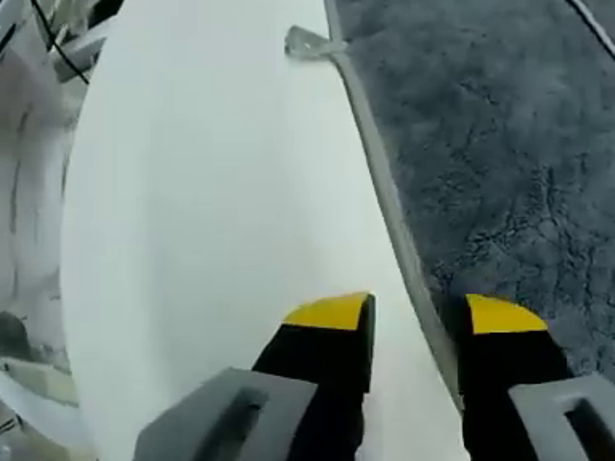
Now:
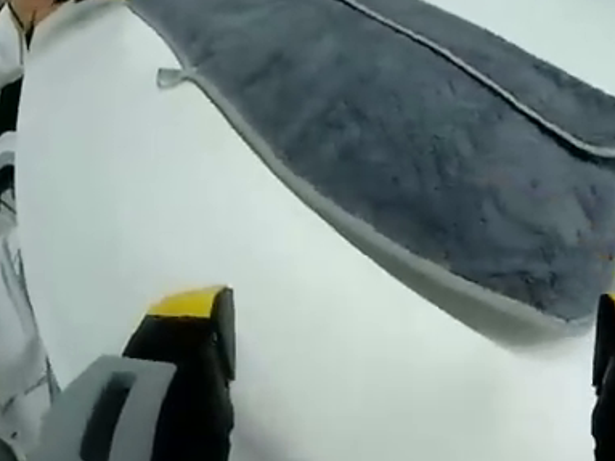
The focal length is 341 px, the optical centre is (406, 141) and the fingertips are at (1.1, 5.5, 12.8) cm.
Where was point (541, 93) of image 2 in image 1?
out of view
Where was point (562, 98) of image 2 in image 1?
out of view
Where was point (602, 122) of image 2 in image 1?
out of view
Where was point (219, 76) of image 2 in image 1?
[377, 74]
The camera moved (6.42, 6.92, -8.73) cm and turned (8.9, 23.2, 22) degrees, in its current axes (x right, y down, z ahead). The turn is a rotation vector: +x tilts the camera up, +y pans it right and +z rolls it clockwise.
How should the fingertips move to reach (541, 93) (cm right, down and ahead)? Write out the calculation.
Match in image 1: out of view, so can't triangulate
Depth ≈ 28.1 cm
Right of the camera ≈ 11.9 cm
Down from the camera ≈ -4.1 cm
Offset = (right, down, depth) - fingertips = (11.9, -4.1, 28.1) - (1.1, 5.5, 12.8) = (10.8, -9.6, 15.3) cm
Between the fingers? no
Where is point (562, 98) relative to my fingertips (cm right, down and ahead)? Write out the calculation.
Match in image 1: out of view, so can't triangulate
Depth ≈ 27.8 cm
Right of the camera ≈ 13.8 cm
Down from the camera ≈ -3.7 cm
Offset = (right, down, depth) - fingertips = (13.8, -3.7, 27.8) - (1.1, 5.5, 12.8) = (12.7, -9.2, 15.0) cm
Between the fingers? no
